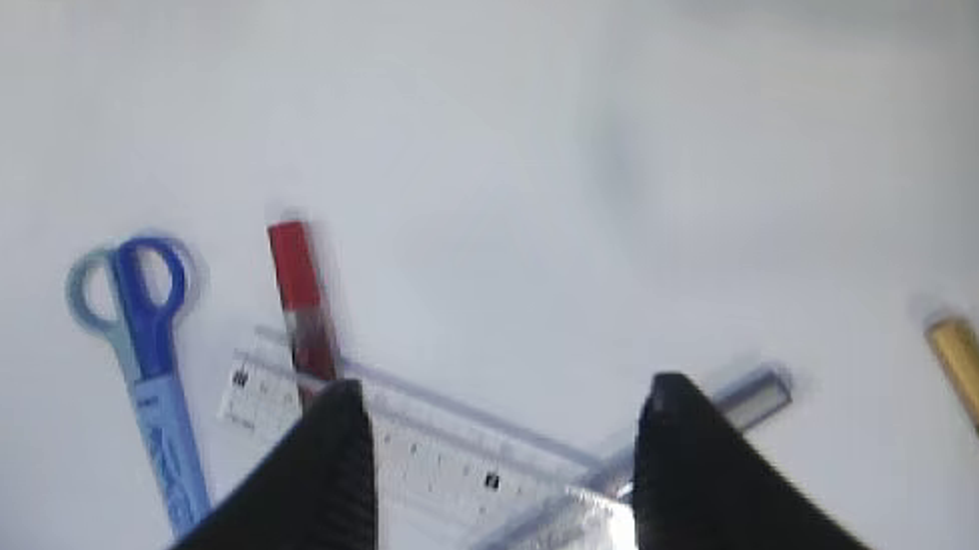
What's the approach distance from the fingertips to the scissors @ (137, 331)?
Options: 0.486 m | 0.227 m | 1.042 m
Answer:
0.227 m
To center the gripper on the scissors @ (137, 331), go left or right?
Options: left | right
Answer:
left
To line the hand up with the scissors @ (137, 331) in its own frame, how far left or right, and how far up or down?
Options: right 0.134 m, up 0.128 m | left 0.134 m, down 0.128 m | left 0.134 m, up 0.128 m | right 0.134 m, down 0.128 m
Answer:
left 0.134 m, down 0.128 m
